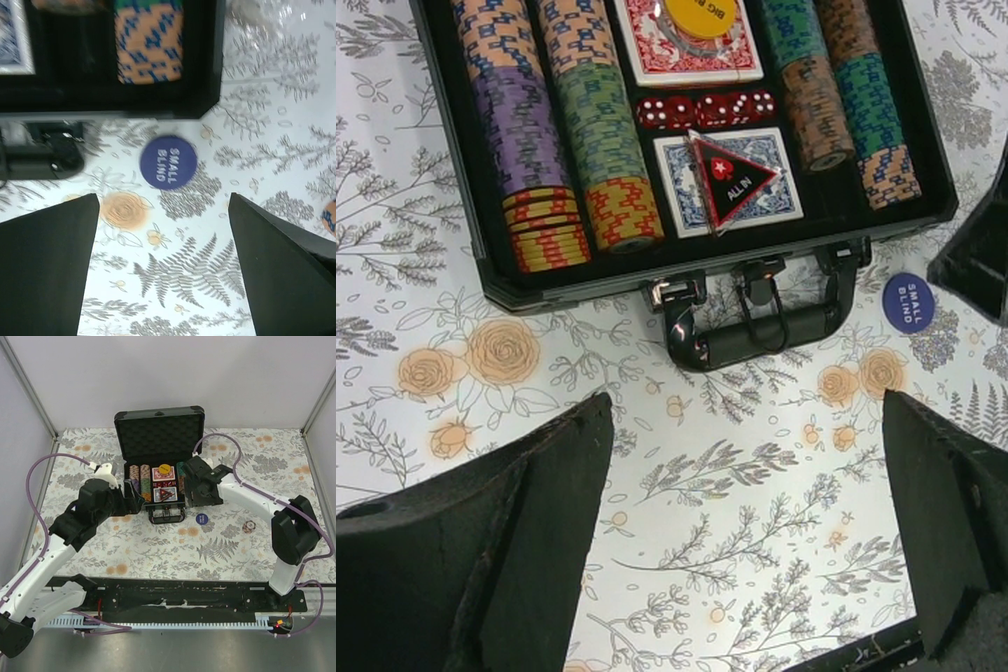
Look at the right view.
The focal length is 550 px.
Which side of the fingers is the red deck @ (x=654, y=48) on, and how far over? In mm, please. 60mm left or so.
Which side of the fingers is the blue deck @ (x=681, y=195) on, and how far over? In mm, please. 42mm left or so.
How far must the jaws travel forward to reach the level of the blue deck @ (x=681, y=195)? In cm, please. Close to 20.8cm.
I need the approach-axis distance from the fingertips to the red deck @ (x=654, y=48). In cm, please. The red deck @ (x=654, y=48) is 28.4cm ahead.
